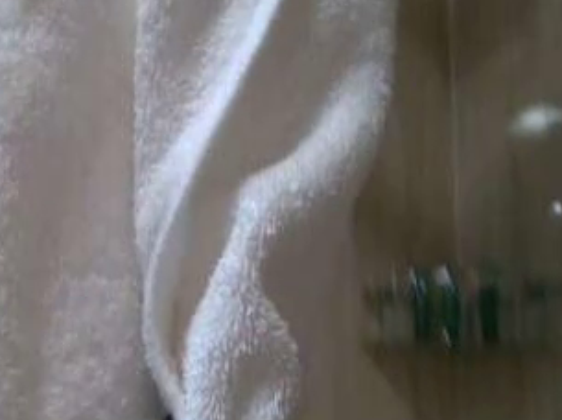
Of the two, the point at x=472, y=96 and the point at x=511, y=275, the one nearest the camera is the point at x=511, y=275.
The point at x=351, y=341 lies at roughly one hundred four centimetres from the camera.
From where the picture was taken, the point at x=393, y=221 is about one hundred twelve centimetres away.
